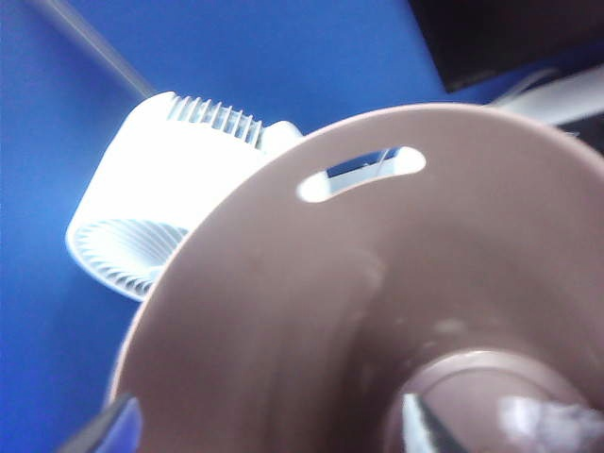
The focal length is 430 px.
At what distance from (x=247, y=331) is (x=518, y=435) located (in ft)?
0.634

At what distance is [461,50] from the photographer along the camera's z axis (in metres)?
0.312

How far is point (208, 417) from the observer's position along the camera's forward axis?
0.694 ft

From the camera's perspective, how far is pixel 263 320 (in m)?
0.244

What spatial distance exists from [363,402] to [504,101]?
372mm

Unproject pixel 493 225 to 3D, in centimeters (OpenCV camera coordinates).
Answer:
(8.6, -0.1, 20.2)

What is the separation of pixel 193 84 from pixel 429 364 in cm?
42.8

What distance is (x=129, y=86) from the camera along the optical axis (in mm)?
540

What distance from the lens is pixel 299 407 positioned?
27.0 cm

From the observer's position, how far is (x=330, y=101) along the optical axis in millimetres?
538

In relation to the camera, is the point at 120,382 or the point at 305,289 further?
the point at 305,289

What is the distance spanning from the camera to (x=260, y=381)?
0.245m

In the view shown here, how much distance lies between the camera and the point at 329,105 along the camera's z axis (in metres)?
0.543

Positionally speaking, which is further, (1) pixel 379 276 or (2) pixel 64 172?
(2) pixel 64 172

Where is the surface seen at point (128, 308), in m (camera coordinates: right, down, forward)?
(-0.198, 0.088, 0.470)

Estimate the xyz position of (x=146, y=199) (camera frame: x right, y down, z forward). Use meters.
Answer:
(-0.129, -0.022, 0.340)

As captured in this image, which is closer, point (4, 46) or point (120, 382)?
point (120, 382)

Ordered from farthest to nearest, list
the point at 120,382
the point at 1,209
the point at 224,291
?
1. the point at 1,209
2. the point at 224,291
3. the point at 120,382

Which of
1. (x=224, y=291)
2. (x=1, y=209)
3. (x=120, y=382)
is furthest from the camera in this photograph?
(x=1, y=209)

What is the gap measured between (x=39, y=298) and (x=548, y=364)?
417 mm

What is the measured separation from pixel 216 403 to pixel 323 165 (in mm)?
131

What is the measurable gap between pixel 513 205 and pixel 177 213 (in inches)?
9.74

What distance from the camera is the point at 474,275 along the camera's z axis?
245mm
